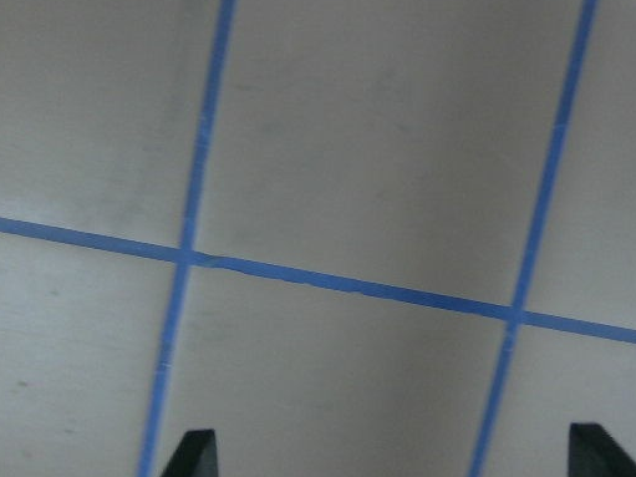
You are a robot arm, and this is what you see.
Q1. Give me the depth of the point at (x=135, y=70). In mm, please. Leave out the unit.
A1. 385

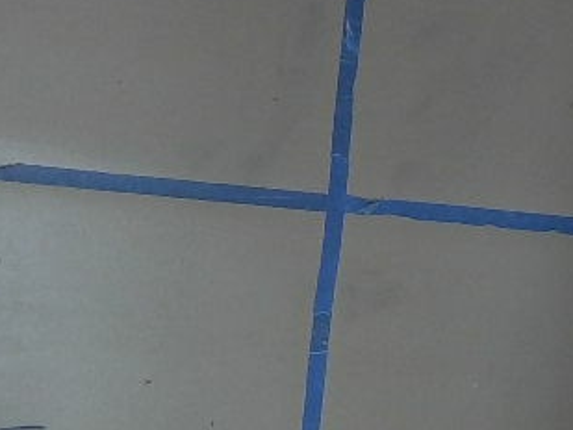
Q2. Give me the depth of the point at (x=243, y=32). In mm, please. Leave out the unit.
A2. 463

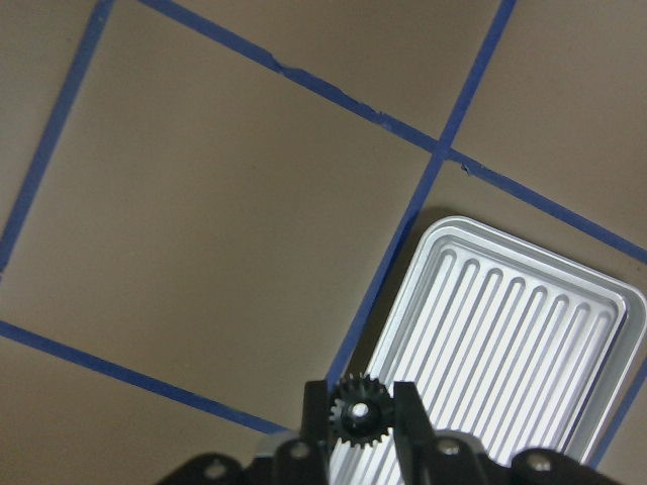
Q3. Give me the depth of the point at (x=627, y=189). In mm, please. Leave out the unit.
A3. 354

